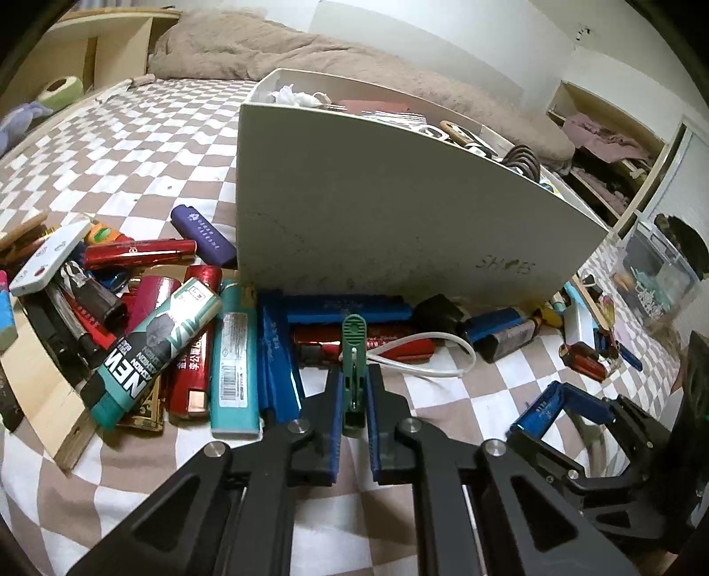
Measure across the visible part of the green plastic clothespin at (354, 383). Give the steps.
Physical size ~ 5.2 cm
Edge pixels: (354, 314), (354, 428)
Size in pixels = 428 - 314 = 114 px
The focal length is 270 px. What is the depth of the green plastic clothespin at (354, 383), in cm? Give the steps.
Distance = focal length * physical size / size in pixels = 270 * 5.2 / 114 = 12.3 cm
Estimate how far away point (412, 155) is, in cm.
10.0
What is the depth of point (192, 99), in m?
0.391
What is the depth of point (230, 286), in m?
0.137
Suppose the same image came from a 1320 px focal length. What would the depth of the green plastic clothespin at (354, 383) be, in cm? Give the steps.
Distance = focal length * physical size / size in pixels = 1320 * 5.2 / 114 = 60.2 cm
